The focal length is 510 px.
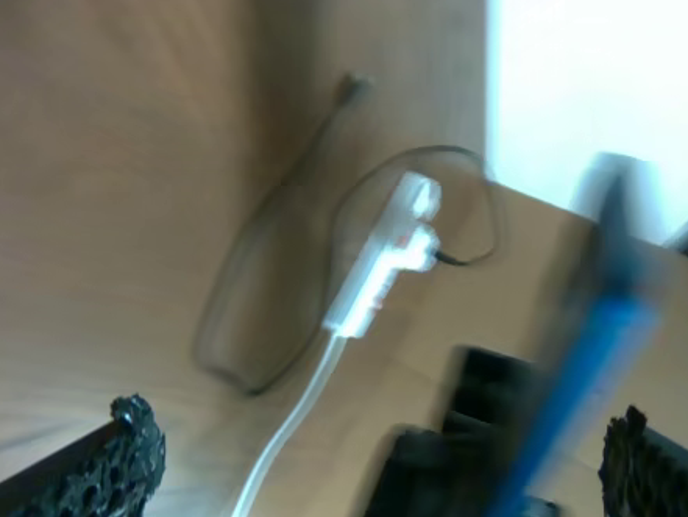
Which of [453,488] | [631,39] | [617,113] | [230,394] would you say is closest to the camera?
[453,488]

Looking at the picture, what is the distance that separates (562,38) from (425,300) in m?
0.544

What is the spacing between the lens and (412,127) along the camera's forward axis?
21.70 inches

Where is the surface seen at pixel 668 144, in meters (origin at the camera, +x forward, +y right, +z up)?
(0.647, 0.436, 0.153)

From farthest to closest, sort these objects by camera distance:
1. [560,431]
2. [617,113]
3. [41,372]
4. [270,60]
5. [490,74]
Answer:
[490,74] > [617,113] > [270,60] > [41,372] > [560,431]

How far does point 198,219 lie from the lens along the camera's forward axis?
0.313m

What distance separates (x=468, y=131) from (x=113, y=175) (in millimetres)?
606

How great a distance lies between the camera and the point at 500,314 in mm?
944

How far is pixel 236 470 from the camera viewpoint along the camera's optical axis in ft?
1.803

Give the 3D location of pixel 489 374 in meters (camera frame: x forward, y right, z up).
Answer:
(0.282, 0.083, -0.066)

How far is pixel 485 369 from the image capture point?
0.283 metres

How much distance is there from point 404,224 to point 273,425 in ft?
0.904

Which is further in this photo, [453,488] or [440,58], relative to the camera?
[440,58]

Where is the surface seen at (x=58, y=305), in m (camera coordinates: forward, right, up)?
(0.250, -0.135, -0.022)

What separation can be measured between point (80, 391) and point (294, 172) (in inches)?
7.79

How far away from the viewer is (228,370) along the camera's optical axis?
1.420 feet

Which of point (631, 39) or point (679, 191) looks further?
point (679, 191)

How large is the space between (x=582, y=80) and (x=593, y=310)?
0.628m

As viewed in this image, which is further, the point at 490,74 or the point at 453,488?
the point at 490,74

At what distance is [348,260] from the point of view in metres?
0.563

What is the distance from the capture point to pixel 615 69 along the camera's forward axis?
57.5cm

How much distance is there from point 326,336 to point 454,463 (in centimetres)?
37.8

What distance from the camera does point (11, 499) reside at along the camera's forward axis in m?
0.066
